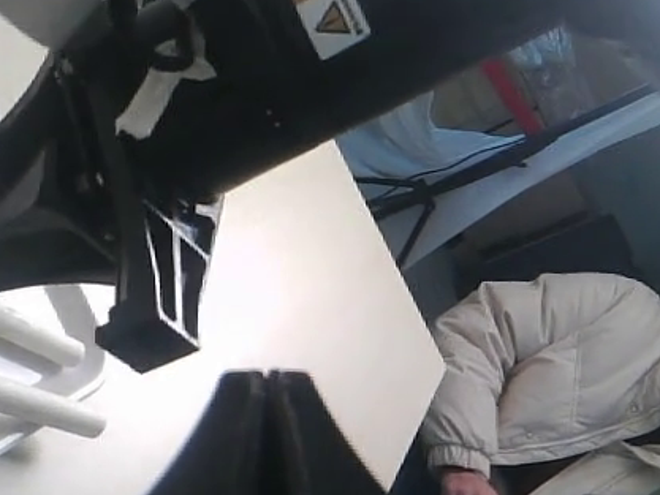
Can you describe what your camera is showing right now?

A black robot arm reaches over a white tabletop with some white rod-like parts at the left, while a person in a puffy, light-coloured jacket is at the table's edge and plastic sheeting lies in the background.

In this picture, how far from the camera is the surface at 447,193 in centimetres?

215.3 cm

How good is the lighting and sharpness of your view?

The tabletop is brightly lit and washed out in places, and the image is rather soft.

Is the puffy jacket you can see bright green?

No, it's a pale beige.

